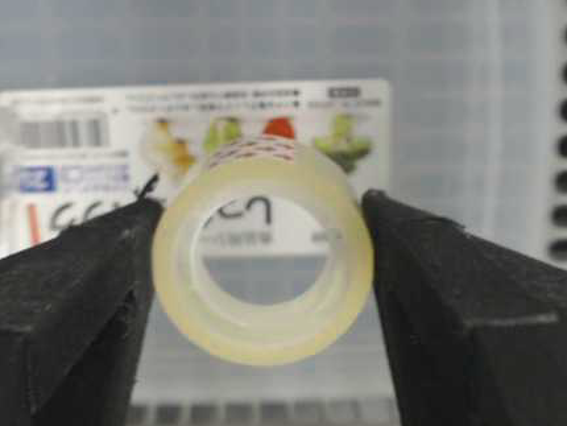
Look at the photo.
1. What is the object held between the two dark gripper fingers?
It is a roll of clear, yellowish tape.
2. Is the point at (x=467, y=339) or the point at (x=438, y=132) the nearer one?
the point at (x=467, y=339)
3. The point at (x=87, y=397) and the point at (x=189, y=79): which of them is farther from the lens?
the point at (x=189, y=79)
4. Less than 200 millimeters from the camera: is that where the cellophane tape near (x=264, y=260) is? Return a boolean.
false
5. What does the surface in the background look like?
It is a pale, bluish-grey surface with a faint grid pattern.
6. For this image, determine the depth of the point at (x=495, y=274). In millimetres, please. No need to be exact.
110 millimeters
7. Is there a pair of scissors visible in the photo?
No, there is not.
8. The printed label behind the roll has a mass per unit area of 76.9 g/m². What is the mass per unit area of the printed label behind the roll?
76.9 g/m²
